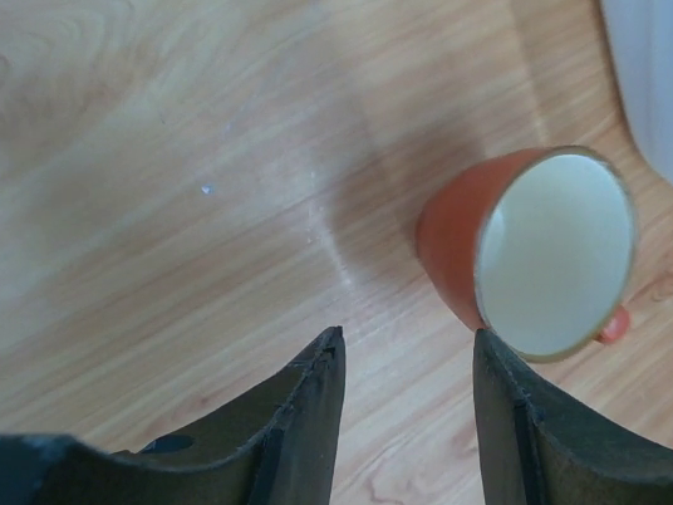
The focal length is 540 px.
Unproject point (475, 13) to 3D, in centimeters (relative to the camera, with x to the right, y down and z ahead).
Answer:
(4.9, -8.4, 18.8)

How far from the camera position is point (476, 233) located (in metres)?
0.14

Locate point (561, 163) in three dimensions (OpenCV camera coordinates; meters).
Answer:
(0.064, -0.025, 0.148)

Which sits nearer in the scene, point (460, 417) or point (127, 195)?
point (127, 195)

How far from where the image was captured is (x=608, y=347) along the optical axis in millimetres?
248

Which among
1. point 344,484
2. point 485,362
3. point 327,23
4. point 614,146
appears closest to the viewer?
point 485,362

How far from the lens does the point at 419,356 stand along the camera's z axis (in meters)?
0.21

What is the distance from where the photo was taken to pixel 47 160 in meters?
0.15

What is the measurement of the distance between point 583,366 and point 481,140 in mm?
123

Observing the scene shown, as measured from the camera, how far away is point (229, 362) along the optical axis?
17.8 cm

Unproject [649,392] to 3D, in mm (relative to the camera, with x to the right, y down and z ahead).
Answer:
(167, 75, 267)

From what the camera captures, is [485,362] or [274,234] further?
[274,234]

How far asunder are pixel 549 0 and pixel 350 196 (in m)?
0.11

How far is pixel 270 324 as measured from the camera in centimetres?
18.1

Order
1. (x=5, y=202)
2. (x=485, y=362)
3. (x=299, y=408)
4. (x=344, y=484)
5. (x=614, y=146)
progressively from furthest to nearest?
(x=614, y=146) → (x=344, y=484) → (x=5, y=202) → (x=485, y=362) → (x=299, y=408)

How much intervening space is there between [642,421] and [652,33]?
7.81 inches

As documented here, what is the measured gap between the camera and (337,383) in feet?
0.41

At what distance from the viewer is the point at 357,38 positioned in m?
0.17

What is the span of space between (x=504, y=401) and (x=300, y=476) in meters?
0.04

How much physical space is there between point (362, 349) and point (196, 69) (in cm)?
10.5

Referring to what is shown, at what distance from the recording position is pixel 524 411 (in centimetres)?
8.5

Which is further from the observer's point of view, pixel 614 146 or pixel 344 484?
pixel 614 146

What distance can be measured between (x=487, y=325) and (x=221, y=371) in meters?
0.09
